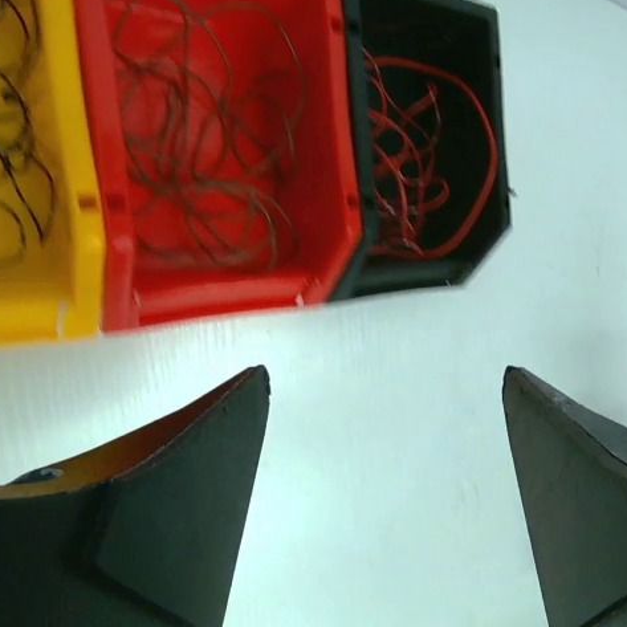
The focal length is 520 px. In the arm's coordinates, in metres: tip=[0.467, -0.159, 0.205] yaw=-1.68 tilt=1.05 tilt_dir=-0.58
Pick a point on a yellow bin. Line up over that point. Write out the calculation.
Yellow bin: at (32, 206)
Where the gripper would land: (185, 346)
Offset right in the picture ~ -0.073 m
Offset up in the picture ~ 0.070 m
Picture right, in the arm's axes = (cos(yaw), sin(yaw)) = (cos(-1.68), sin(-1.68)) = (-0.109, -0.994)
Picture up, in the arm's axes = (-sin(yaw), cos(yaw)) = (0.994, -0.109)
Move = offset right * picture right + offset up * picture up = -0.073 * (-0.109, -0.994) + 0.070 * (0.994, -0.109) = (0.078, 0.065) m
Goal = tip + move = (0.467, -0.159) + (0.078, 0.065) = (0.545, -0.094) m
Distance to move = sqrt(0.078**2 + 0.065**2) = 0.102 m
Lined up already (within 0.02 m)? 0.102 >= 0.02, so no
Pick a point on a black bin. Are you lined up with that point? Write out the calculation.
Black bin: at (442, 31)
Where the gripper would land: (185, 346)
Offset right in the picture ~ 0.139 m
Offset up in the picture ~ 0.200 m
Picture right, in the arm's axes = (cos(yaw), sin(yaw)) = (cos(-1.68), sin(-1.68)) = (-0.109, -0.994)
Picture up, in the arm's axes = (-sin(yaw), cos(yaw)) = (0.994, -0.109)
Move = offset right * picture right + offset up * picture up = 0.139 * (-0.109, -0.994) + 0.200 * (0.994, -0.109) = (0.184, -0.160) m
Goal = tip + move = (0.467, -0.159) + (0.184, -0.160) = (0.651, -0.319) m
Distance to move = sqrt(0.184**2 + (-0.160)**2) = 0.244 m
Lined up (within 0.02 m)? 0.244 >= 0.02, so no
